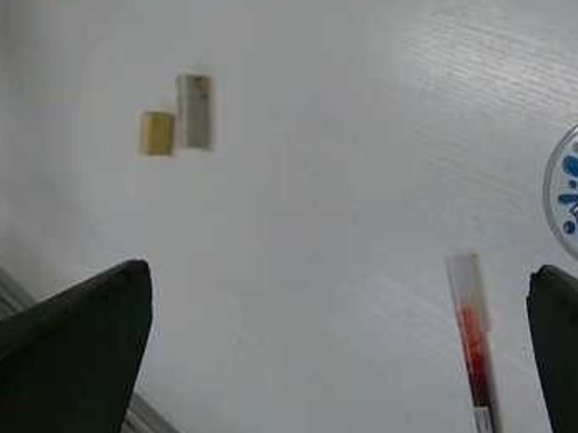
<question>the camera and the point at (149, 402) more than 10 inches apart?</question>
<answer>yep</answer>
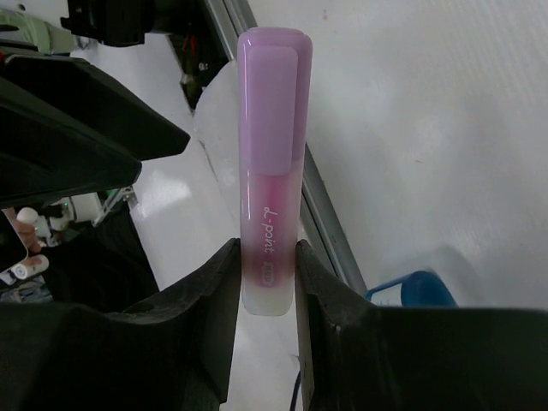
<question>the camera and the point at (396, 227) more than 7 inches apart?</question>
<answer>yep</answer>
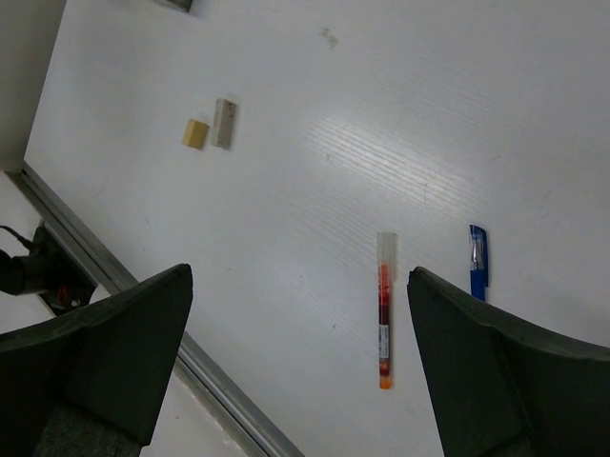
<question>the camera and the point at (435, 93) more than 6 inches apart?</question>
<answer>yep</answer>
